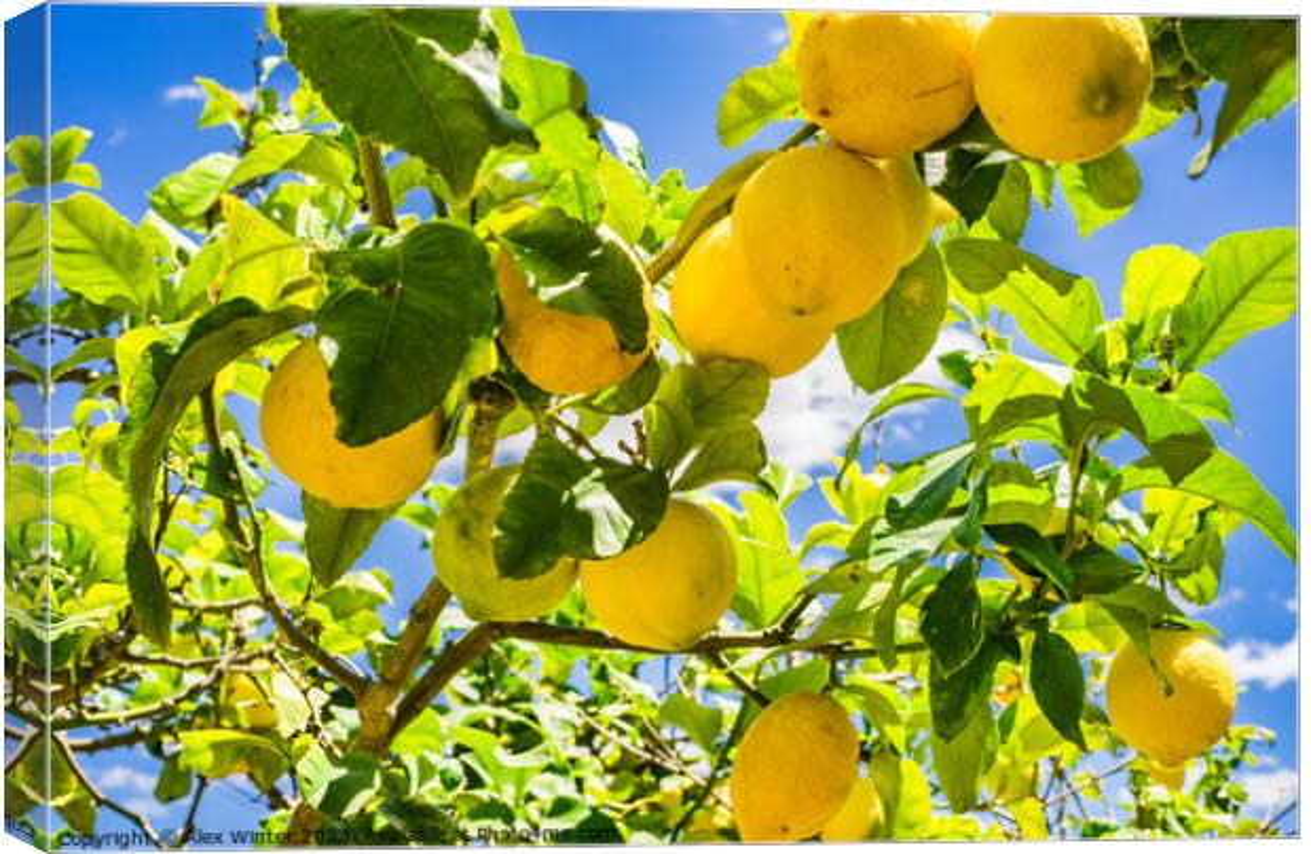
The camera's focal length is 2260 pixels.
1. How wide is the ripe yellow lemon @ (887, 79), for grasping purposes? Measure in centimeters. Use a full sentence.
The true width of the ripe yellow lemon @ (887, 79) is 6.6 centimeters.
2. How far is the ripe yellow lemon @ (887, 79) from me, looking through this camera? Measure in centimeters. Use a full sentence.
The camera is separated from the ripe yellow lemon @ (887, 79) by 85.0 centimeters.
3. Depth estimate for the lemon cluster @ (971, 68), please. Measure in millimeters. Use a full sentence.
The estimated depth of the lemon cluster @ (971, 68) from the camera is 871 millimeters.
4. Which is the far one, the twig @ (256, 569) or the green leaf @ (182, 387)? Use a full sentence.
Seen from the camera, of the twig @ (256, 569) and the green leaf @ (182, 387) the further one is the twig.
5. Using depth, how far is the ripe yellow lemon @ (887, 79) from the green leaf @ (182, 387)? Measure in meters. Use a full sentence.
Going straight from the ripe yellow lemon @ (887, 79) to the green leaf @ (182, 387) covers 0.295 meters.
